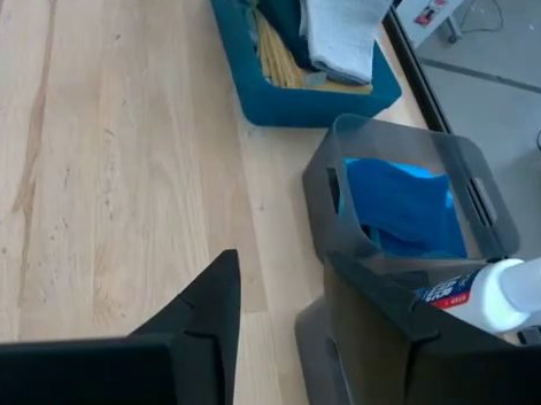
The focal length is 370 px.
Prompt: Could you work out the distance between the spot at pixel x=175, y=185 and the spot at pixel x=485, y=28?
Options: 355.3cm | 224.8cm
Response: 355.3cm

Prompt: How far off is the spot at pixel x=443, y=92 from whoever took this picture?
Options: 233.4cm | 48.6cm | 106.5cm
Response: 233.4cm

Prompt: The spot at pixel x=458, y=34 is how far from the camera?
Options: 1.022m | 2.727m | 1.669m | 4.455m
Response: 2.727m

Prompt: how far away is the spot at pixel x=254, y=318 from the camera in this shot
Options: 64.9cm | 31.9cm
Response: 31.9cm

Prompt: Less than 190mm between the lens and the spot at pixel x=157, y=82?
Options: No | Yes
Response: No

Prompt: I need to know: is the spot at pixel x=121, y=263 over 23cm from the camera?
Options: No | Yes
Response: Yes

